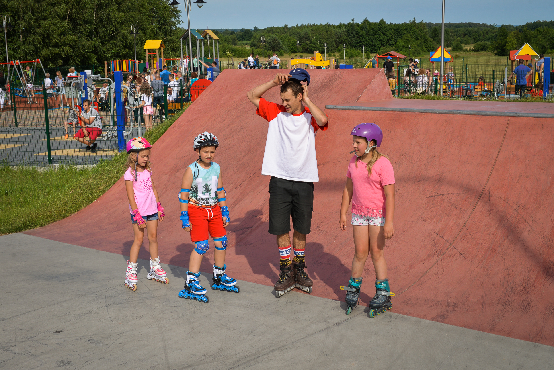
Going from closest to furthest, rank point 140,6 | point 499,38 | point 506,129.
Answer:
point 506,129 < point 140,6 < point 499,38

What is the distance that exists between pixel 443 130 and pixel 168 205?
4272mm

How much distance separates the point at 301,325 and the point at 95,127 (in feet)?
33.8

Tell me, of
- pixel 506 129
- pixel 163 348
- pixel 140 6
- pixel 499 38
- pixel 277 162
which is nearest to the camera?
pixel 163 348

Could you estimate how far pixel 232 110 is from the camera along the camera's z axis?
344 inches

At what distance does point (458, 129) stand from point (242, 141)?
3.65 meters

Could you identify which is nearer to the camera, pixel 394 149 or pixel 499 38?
pixel 394 149

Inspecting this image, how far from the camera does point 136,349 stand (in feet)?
10.5

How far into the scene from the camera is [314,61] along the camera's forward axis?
2981cm

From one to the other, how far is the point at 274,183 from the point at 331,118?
114 inches

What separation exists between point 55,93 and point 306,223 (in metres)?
18.2

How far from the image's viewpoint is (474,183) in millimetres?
4828

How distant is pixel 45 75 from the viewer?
27.3 m

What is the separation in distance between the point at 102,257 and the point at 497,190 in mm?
4591

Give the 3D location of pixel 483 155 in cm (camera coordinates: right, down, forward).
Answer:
(235, -33, 501)

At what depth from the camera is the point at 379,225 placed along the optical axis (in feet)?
11.6

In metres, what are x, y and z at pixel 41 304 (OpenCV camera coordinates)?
(-2.12, 1.08, 3.95)

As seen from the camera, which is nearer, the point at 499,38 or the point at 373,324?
the point at 373,324

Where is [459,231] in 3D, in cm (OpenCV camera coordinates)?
(189, 48, 455)

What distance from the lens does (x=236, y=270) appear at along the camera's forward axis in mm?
4836

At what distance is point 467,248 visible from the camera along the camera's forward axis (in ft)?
14.4

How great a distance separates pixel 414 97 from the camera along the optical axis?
14.0m
